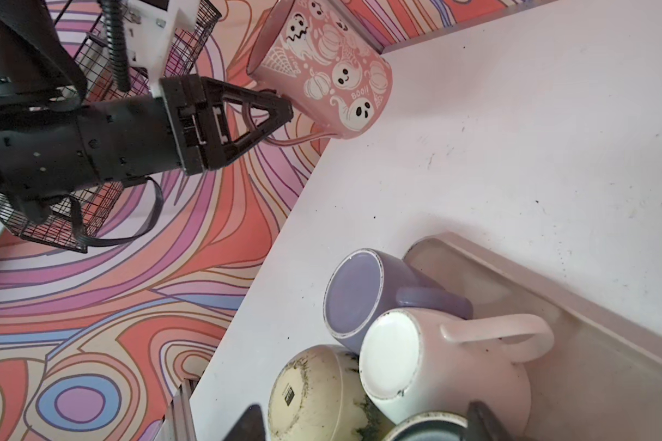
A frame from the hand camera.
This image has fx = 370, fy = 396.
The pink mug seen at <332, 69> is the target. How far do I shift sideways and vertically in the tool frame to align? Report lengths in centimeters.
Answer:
1.9 centimeters to the left; 4.9 centimeters up
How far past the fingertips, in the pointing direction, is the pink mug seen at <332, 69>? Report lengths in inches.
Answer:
10.8 inches
